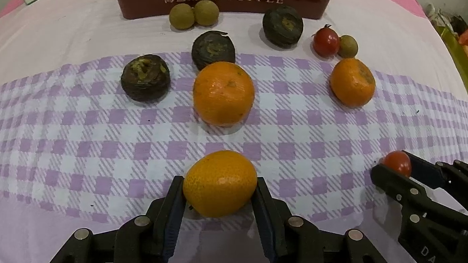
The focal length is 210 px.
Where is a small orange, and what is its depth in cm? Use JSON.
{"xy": [221, 181], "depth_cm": 9.8}
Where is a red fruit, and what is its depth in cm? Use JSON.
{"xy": [326, 44], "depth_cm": 16.1}
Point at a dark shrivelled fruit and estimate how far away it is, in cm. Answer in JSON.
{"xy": [145, 80], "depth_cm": 13.4}
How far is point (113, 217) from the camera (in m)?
0.118
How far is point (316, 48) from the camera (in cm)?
17.3
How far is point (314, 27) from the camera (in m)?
0.194
